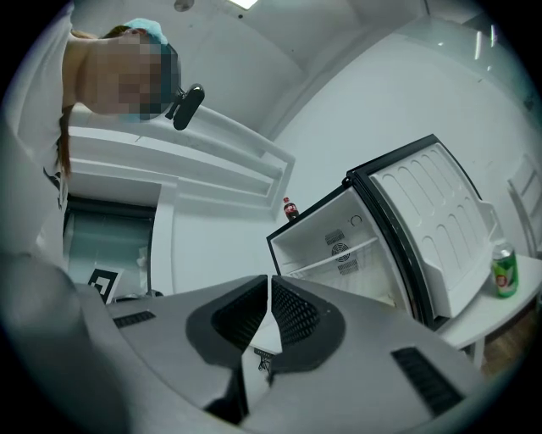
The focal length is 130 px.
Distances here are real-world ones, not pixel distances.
The vector from the point at (x=251, y=209) to the point at (x=270, y=226) has a length of 243 mm.
The vector from the point at (x=262, y=218) to the point at (x=187, y=241) has a length of 691 mm.
The vector from the point at (x=299, y=297) to the point at (x=305, y=304) has a length of 6 mm.
Between the point at (x=305, y=304) and the point at (x=270, y=226), the one that comes first in depth is the point at (x=305, y=304).
The range from the camera to the point at (x=328, y=219) is 465 mm.
The depth of the point at (x=262, y=218) is 1231 mm.
